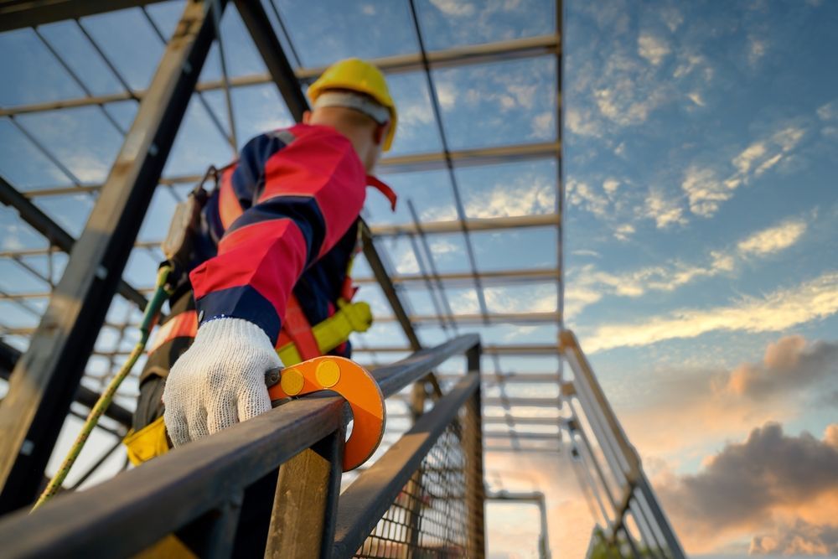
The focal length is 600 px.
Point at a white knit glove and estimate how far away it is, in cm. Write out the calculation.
Pixel: (218, 379)
Edge pixels: (173, 441), (260, 328)
Apparent size = √((260 - 173)² + (441 - 328)²) = 143 px
Actual size ≈ 17.2 cm
Depth = focal length × actual size / apparent size = 600 × 17.2 / 143 = 72.2 cm
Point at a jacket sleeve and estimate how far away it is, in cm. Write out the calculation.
Pixel: (280, 224)
Edge pixels: (203, 323), (333, 131)
Apparent size = √((333 - 203)² + (323 - 131)²) = 232 px
Actual size ≈ 37.8 cm
Depth = focal length × actual size / apparent size = 600 × 37.8 / 232 = 97.8 cm
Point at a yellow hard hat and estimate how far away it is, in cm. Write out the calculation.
Pixel: (359, 84)
Edge pixels: (327, 68), (397, 114)
Apparent size = √((397 - 327)² + (114 - 68)²) = 84 px
Actual size ≈ 23.7 cm
Depth = focal length × actual size / apparent size = 600 × 23.7 / 84 = 169.3 cm
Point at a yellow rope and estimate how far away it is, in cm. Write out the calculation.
Pixel: (111, 388)
Edge pixels: (34, 510), (170, 267)
Apparent size = √((170 - 34)² + (510 - 267)²) = 278 px
Actual size ≈ 48.4 cm
Depth = focal length × actual size / apparent size = 600 × 48.4 / 278 = 104.5 cm
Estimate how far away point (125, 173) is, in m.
1.519
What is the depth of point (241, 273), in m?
0.835
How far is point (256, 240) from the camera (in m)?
0.878
